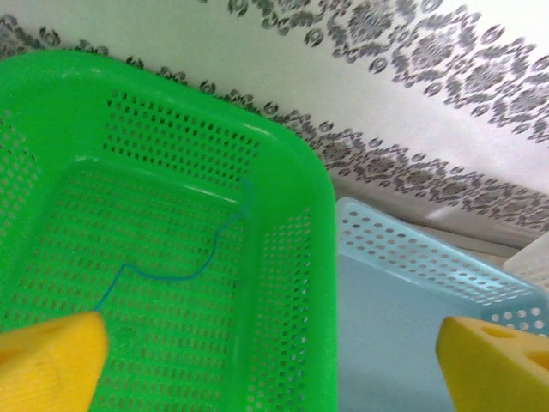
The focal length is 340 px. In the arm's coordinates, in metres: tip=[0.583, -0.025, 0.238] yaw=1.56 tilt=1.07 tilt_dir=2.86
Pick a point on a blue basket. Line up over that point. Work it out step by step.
Blue basket: at (391, 317)
Spot straight below the gripper: (151, 382)
Error right in the picture ≈ 0.248 m
Error up in the picture ≈ 0.076 m
Picture right, in the arm's axes = (cos(yaw), sin(yaw)) = (cos(1.56), sin(1.56)) = (0.011, 1.000)
Picture up, in the arm's axes = (-sin(yaw), cos(yaw)) = (-1.000, 0.011)
Move = error right × picture right + error up × picture up = 0.248 × (0.011, 1.000) + 0.076 × (-1.000, 0.011) = (-0.073, 0.249) m
Target = tip + move = (0.583, -0.025) + (-0.073, 0.249) = (0.510, 0.224) m
Distance to move = √((-0.073)² + 0.249²) = 0.259 m
Lined up before the move (within 0.02 m)? 0.259 ≥ 0.02, so no
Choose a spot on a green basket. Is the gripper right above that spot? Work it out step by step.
Green basket: at (124, 163)
Spot straight below the gripper: (151, 382)
Error right in the picture ≈ -0.060 m
Error up in the picture ≈ 0.181 m
Picture right, in the arm's axes = (cos(yaw), sin(yaw)) = (cos(1.56), sin(1.56)) = (0.011, 1.000)
Picture up, in the arm's axes = (-sin(yaw), cos(yaw)) = (-1.000, 0.011)
Move = error right × picture right + error up × picture up = -0.060 × (0.011, 1.000) + 0.181 × (-1.000, 0.011) = (-0.182, -0.058) m
Target = tip + move = (0.583, -0.025) + (-0.182, -0.058) = (0.401, -0.083) m
Distance to move = √((-0.182)² + (-0.058)²) = 0.191 m
Lined up (within 0.02 m)? 0.191 ≥ 0.02, so no
